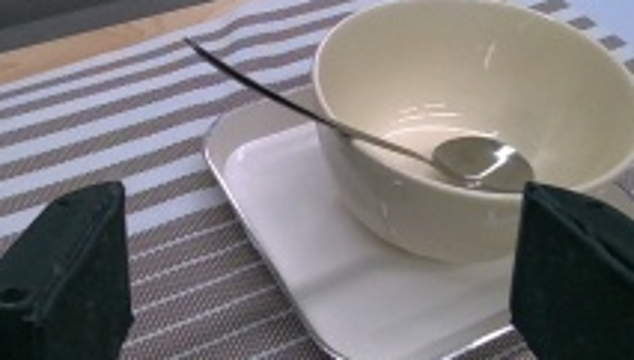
Find the bowl. Give the pixel, then the depth in centimeters. Answer "None" if you can't see it.
x=412, y=58, 29.0 cm
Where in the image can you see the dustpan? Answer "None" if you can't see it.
None
